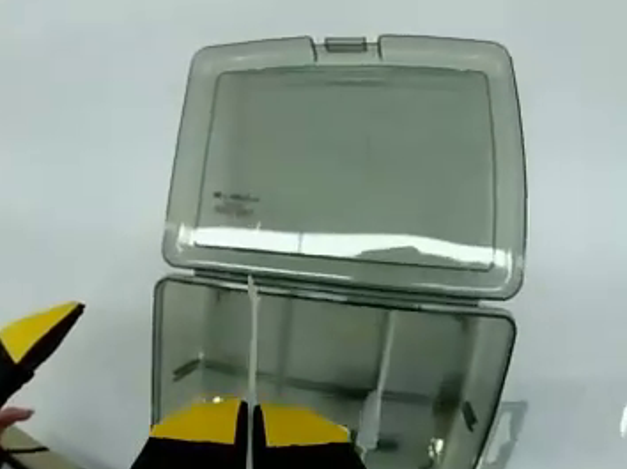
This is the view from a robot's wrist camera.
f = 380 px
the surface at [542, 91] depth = 0.17 m
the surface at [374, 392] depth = 0.19 m
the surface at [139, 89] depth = 0.22 m
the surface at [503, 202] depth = 0.15 m
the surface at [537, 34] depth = 0.17 m
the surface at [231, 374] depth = 0.20 m
